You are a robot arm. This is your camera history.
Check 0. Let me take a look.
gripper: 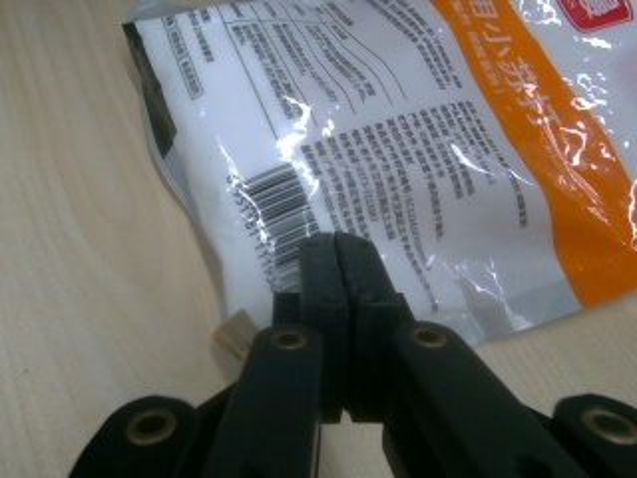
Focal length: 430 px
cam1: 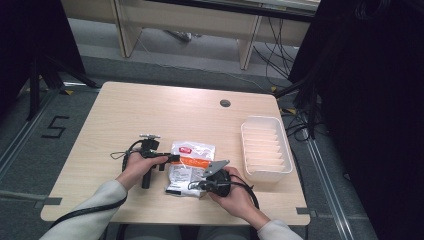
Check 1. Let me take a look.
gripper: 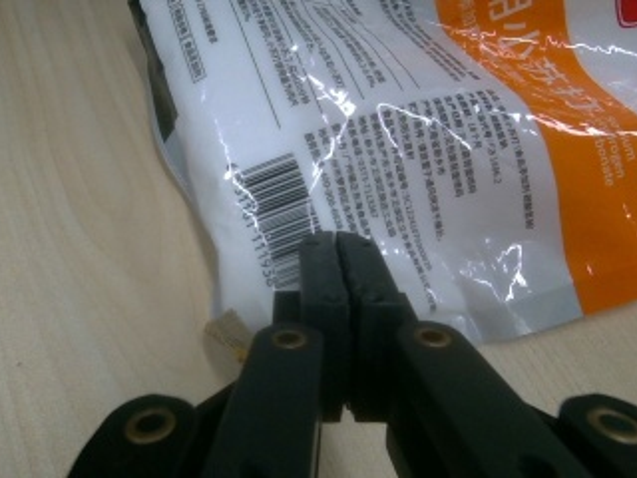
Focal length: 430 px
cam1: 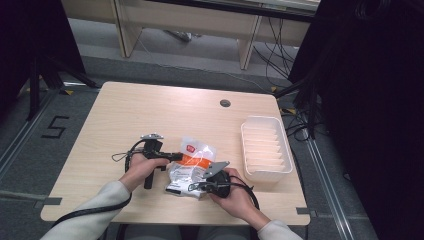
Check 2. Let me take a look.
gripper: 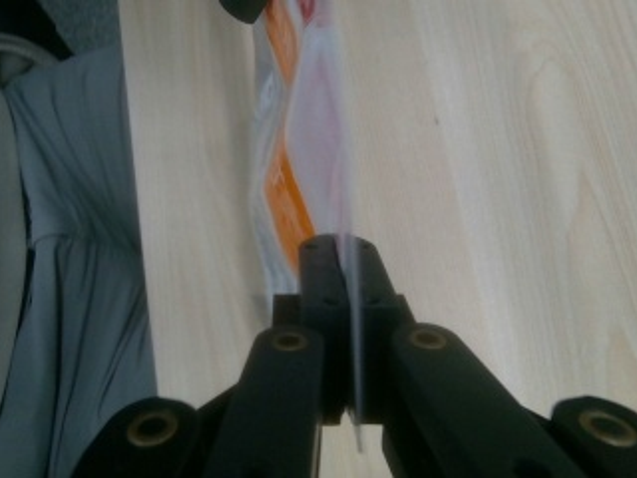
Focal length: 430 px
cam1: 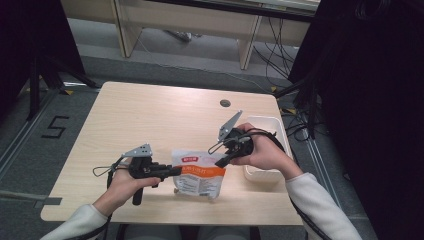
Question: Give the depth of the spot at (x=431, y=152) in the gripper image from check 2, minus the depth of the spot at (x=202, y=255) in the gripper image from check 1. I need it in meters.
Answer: 0.127 m

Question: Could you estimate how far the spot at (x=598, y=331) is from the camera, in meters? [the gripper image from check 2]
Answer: ~0.236 m

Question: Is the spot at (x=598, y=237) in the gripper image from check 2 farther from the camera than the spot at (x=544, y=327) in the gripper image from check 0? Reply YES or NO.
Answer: YES

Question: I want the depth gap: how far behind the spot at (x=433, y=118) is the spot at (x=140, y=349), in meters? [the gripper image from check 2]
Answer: ~0.051 m

